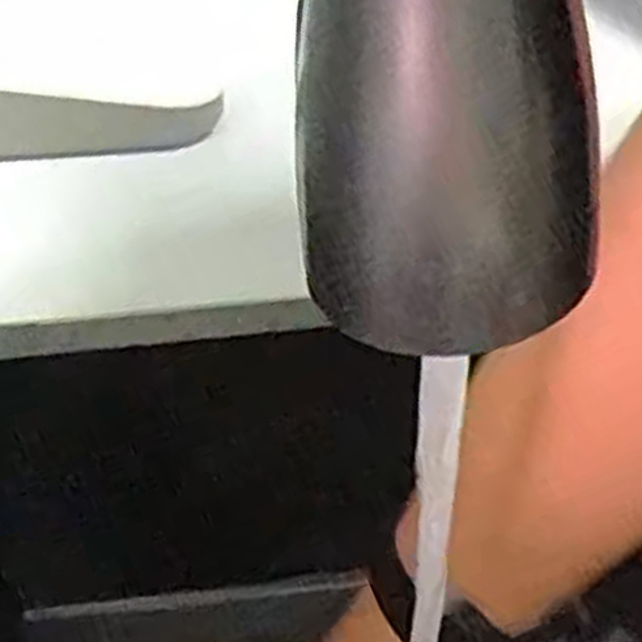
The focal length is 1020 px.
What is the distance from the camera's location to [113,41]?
1.914 feet

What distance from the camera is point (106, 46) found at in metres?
0.58

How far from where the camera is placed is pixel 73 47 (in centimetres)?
57.4

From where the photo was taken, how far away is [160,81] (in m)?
0.59

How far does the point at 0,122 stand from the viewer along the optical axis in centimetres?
57.0

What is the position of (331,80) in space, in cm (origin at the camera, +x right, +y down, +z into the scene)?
(0.1, -3.8, 16.8)

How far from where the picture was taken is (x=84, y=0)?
562 mm

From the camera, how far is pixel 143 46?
23.44 inches

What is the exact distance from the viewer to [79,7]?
56.4cm

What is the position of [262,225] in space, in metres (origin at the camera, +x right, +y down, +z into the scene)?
(-0.035, -0.054, 0.600)

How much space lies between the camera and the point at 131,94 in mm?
585

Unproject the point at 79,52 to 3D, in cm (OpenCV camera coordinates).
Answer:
(-13.6, -14.8, 57.6)
